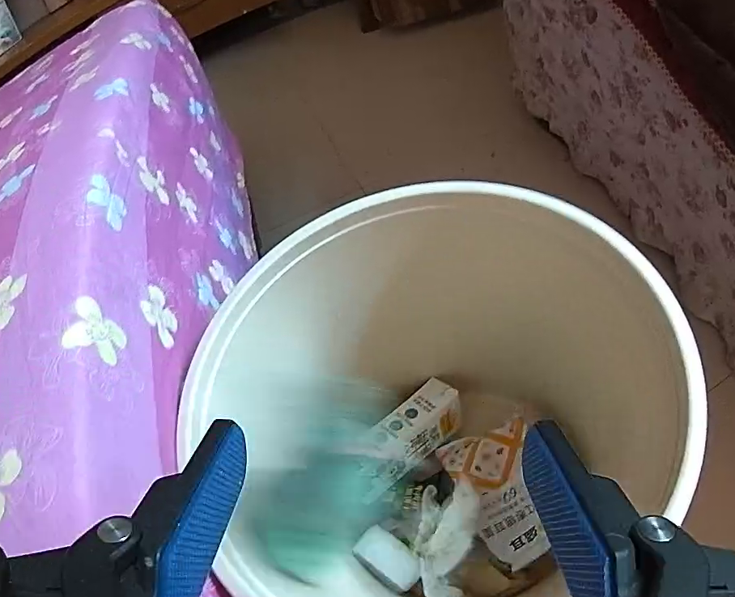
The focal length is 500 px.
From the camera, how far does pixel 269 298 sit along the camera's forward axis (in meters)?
0.30

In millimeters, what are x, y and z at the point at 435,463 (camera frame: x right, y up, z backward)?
(57, -139, -404)

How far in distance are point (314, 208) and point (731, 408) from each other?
730 millimetres

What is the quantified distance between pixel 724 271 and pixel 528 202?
1.133 ft

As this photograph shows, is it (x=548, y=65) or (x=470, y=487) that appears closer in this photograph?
(x=470, y=487)

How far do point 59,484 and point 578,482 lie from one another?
164 millimetres

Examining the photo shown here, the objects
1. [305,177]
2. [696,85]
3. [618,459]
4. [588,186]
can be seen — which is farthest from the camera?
[305,177]

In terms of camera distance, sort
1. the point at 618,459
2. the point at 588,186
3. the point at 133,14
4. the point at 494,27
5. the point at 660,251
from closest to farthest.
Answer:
the point at 618,459, the point at 133,14, the point at 660,251, the point at 588,186, the point at 494,27

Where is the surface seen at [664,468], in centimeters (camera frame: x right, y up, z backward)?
(13.7, -7.9, -19.2)

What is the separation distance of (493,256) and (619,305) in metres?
0.09

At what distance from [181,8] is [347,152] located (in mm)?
745

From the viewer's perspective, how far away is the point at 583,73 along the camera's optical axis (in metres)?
0.57

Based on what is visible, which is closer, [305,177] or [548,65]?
[548,65]

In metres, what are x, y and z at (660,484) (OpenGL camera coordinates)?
(0.133, -0.085, -0.188)

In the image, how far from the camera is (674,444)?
0.616ft

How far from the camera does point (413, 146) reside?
90.8cm

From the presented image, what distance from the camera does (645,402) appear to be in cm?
24.0

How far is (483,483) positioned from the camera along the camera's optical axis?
1.230 ft

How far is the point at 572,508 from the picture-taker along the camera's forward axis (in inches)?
3.23

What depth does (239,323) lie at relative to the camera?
0.926 feet

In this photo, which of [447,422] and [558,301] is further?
[447,422]

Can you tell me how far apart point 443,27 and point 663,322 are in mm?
1212

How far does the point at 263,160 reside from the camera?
1004mm
